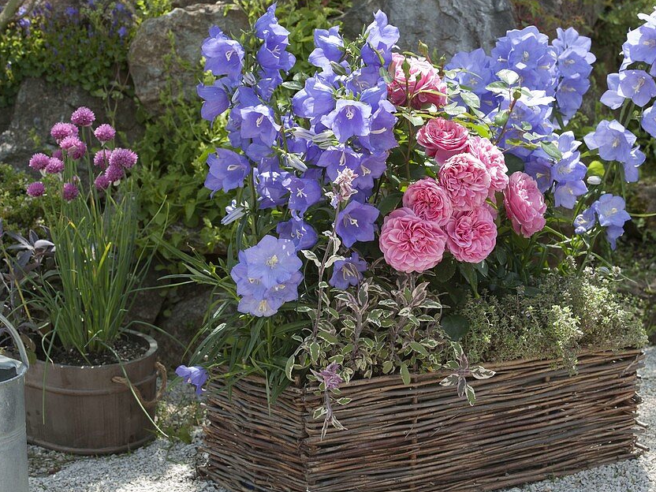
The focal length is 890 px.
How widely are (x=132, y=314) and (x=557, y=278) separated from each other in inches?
76.2

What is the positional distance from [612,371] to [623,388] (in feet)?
0.33

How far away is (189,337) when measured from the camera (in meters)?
4.06

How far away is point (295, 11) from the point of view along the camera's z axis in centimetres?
416

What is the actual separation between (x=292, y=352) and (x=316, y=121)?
26.5 inches

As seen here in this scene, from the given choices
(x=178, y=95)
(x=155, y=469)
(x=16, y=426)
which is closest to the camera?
(x=16, y=426)

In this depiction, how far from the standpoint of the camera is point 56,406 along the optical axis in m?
3.23

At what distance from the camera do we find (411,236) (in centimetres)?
241

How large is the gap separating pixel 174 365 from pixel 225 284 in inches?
59.0

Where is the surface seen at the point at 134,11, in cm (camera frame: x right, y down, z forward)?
(-96, -116, 445)

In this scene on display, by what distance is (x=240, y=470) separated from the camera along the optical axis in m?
2.81

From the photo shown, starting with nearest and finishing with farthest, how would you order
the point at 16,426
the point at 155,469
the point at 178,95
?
the point at 16,426 → the point at 155,469 → the point at 178,95

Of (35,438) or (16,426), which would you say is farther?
(35,438)

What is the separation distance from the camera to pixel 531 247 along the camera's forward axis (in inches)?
115

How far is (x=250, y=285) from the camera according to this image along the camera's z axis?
7.92 ft

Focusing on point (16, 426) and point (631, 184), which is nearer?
point (16, 426)

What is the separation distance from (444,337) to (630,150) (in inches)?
37.6

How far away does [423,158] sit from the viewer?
2696 mm

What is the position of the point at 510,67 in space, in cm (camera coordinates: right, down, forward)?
(60, -58, 289)

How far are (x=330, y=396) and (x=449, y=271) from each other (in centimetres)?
51

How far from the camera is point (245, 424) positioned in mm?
2718

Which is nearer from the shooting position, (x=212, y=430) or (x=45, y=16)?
(x=212, y=430)

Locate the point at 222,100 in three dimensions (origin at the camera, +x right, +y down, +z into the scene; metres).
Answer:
(-0.30, -0.42, 2.59)
